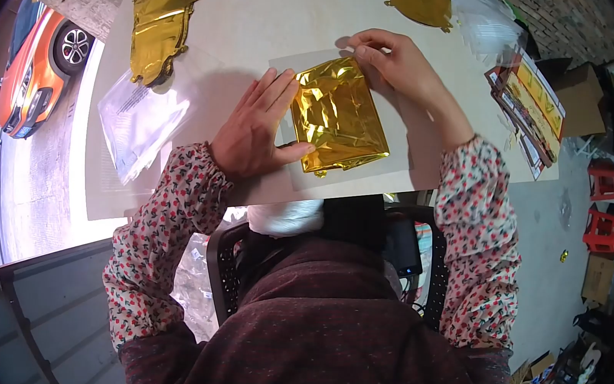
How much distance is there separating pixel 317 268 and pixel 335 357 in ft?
0.55

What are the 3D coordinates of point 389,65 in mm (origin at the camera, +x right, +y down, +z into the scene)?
(94, -146, 231)

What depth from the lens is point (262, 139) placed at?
0.858 ft

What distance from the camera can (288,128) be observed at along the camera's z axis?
11.83 inches

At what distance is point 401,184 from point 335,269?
0.548ft

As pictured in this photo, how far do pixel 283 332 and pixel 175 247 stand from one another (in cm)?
16.7

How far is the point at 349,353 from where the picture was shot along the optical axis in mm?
211

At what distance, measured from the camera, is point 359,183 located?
0.30 metres

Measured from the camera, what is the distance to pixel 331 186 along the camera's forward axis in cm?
30.1

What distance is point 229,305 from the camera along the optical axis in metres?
0.45

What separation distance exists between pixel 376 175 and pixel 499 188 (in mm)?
165

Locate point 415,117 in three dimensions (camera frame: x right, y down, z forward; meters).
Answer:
(0.151, -0.106, 0.293)

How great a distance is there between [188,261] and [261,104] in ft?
3.89

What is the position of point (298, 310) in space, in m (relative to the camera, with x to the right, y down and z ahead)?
(-0.011, 0.146, 0.263)

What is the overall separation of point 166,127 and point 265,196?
193 millimetres

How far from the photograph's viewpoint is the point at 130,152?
0.994ft

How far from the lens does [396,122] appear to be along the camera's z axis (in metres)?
0.29

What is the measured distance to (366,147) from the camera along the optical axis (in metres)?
0.28
